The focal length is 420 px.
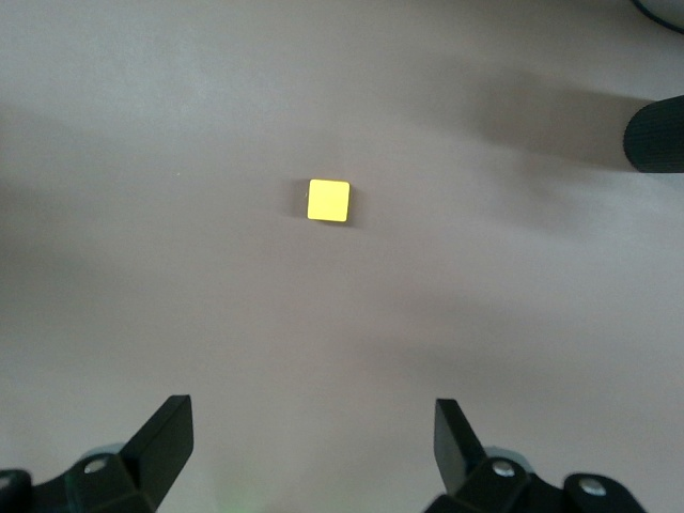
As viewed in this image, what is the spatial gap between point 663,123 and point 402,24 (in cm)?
33.7

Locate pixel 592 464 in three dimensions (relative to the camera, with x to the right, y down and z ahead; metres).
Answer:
(0.402, 0.335, 0.664)

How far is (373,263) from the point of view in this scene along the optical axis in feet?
1.933

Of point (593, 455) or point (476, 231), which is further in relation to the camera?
point (593, 455)

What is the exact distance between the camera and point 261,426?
63.4 centimetres

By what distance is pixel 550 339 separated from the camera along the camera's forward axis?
2.033 feet

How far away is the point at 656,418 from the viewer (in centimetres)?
65.2

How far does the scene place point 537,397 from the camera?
0.638m

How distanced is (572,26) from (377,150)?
0.298m

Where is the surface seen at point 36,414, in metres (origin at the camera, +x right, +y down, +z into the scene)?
(-0.465, 0.236, 0.619)

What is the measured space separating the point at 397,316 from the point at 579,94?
393 millimetres

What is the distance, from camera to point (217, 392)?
620mm

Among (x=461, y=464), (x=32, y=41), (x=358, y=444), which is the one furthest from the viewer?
(x=358, y=444)

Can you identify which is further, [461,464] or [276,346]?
[276,346]

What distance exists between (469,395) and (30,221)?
68.1cm

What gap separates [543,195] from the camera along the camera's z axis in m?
0.577

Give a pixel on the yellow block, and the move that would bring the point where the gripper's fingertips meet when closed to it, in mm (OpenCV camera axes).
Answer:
(329, 201), offset (-8, -131, 359)

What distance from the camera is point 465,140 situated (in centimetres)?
55.9
